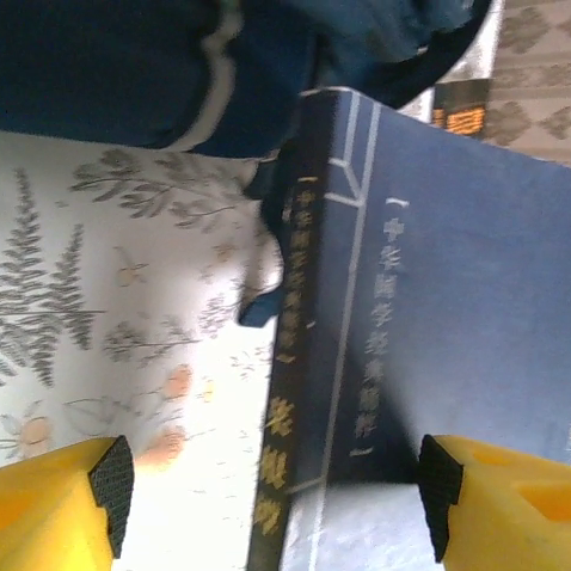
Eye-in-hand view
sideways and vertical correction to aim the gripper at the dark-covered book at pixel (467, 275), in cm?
right by 3.9 / up by 3.3

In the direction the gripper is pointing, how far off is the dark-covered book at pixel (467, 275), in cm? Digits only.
1.7

